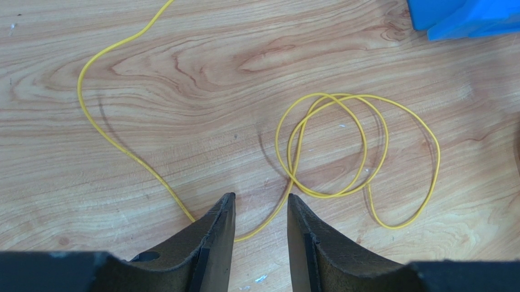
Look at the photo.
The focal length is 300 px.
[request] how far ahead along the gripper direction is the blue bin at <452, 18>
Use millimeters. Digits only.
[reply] 132
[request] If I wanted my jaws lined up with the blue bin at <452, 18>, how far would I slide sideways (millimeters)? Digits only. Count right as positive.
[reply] +134
